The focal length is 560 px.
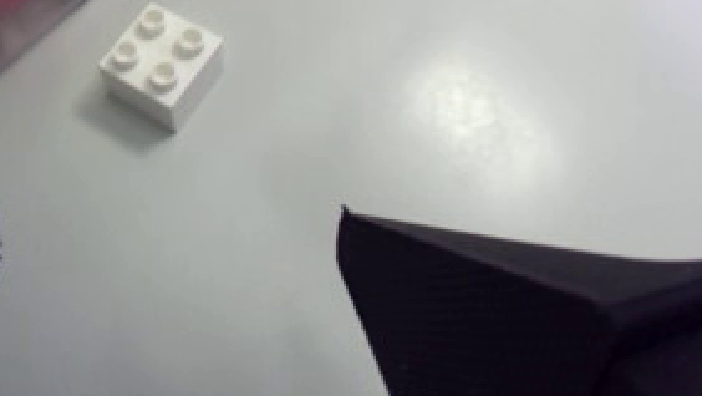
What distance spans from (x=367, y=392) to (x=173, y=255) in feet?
0.250

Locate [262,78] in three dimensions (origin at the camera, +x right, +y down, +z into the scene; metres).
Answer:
(-0.032, -0.043, 0.200)

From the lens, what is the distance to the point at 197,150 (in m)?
0.187

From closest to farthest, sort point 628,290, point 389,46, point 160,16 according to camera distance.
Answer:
point 628,290
point 160,16
point 389,46

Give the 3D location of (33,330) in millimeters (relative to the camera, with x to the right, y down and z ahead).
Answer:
(-96, 46, 156)

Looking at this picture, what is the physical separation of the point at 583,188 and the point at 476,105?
0.054 metres

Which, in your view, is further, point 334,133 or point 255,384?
point 334,133

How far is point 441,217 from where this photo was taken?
195 millimetres

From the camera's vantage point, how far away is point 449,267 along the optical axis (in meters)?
0.081

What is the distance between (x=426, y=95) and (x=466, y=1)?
5.3 cm

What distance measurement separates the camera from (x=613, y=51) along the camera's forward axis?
0.236m

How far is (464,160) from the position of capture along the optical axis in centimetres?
20.4

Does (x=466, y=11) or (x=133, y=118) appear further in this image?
(x=466, y=11)

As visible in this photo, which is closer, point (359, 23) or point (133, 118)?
point (133, 118)

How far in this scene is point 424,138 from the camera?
8.01 inches

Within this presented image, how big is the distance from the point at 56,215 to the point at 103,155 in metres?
0.027

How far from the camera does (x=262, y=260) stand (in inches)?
7.05

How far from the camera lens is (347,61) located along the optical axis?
0.209 metres

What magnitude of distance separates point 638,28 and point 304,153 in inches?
7.03

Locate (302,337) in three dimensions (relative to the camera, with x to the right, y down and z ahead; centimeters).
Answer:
(-1.3, 4.4, 17.4)

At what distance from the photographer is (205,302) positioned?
0.171m

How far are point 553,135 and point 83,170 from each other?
0.578 ft

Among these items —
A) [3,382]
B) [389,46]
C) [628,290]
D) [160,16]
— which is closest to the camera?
[628,290]
